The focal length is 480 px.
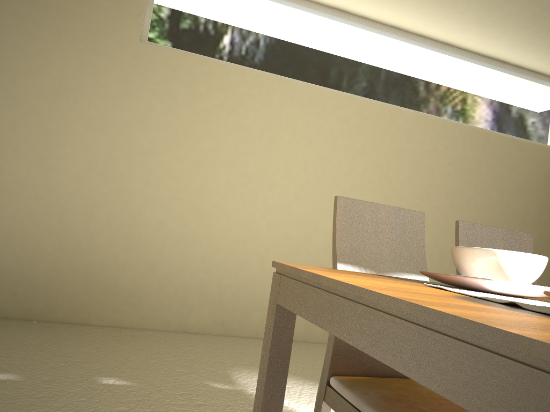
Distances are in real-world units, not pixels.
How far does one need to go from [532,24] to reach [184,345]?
12.8ft

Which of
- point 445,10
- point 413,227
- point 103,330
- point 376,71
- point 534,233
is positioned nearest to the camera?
point 413,227

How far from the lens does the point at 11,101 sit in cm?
342

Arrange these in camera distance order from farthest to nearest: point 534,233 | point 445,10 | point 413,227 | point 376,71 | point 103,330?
point 534,233 → point 376,71 → point 445,10 → point 103,330 → point 413,227

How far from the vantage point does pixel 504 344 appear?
0.50m

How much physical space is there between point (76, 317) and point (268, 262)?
5.04 feet

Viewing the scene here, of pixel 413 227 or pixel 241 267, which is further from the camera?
pixel 241 267

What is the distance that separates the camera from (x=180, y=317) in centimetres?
377

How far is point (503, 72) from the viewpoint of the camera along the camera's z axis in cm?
495

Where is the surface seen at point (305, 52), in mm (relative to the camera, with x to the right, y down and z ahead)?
(272, -1373, 4264)

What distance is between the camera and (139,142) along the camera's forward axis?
3.70m

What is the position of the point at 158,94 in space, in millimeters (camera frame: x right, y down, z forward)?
(-919, -881, 3747)

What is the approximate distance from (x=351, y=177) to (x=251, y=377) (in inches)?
81.3

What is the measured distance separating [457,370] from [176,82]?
3574mm

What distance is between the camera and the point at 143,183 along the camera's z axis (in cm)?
370

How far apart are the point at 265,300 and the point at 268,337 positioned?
9.22ft

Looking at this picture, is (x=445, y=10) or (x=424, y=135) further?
(x=424, y=135)

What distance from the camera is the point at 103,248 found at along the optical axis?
3600 millimetres

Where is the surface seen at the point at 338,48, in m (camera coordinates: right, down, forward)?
(0.58, -1.45, 4.37)

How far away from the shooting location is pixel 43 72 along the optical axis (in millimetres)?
3495

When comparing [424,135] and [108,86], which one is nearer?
[108,86]

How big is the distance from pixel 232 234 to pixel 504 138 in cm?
294

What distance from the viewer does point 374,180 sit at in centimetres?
433
